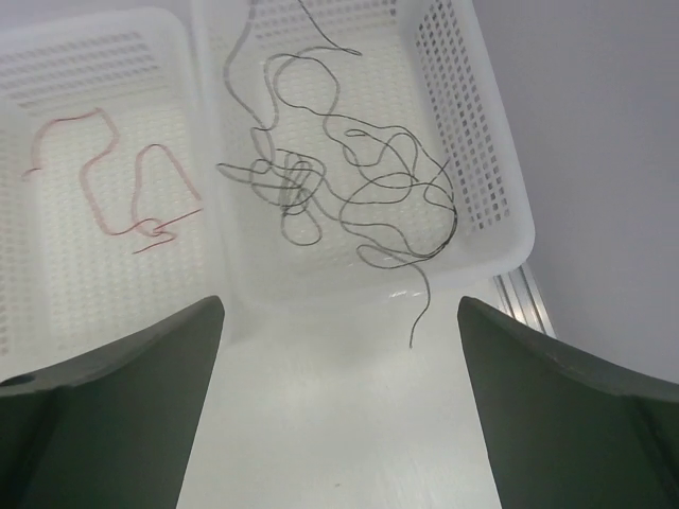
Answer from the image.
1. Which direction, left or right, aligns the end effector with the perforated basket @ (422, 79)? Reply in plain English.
Right for the perforated basket @ (422, 79).
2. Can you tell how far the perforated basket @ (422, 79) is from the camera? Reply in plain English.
About 48.5 centimetres.
